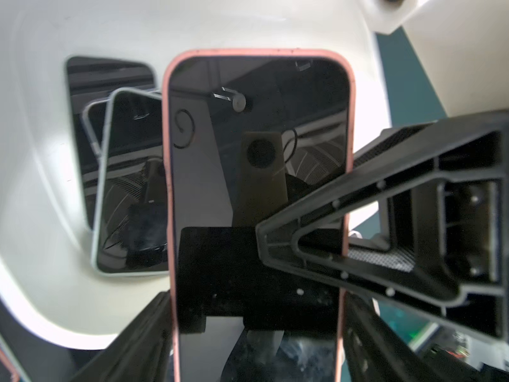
Say whether the arm needs to shift left or right to align with the phone near column 131, row 214. Format: JSON
Answer:
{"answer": "left"}
How far should the end effector advance along its axis to be level with the phone near column 131, row 214? Measure in cm. Format: JSON
Answer:
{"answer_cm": 8.3}
